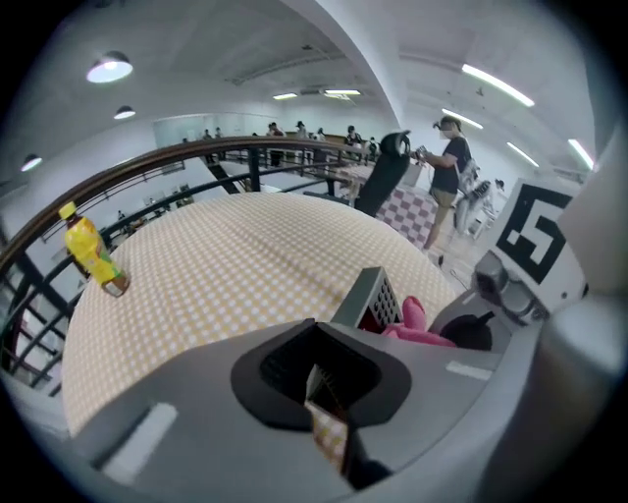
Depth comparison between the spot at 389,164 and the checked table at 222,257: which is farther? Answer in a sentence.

Out of the spot at 389,164 and the checked table at 222,257, the one further from the camera is the spot at 389,164.

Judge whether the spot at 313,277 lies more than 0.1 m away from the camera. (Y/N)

Y

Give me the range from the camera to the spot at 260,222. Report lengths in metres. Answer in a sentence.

The distance between the lens and the spot at 260,222 is 0.444 m.

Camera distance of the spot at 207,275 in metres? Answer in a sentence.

The camera is separated from the spot at 207,275 by 0.279 m.

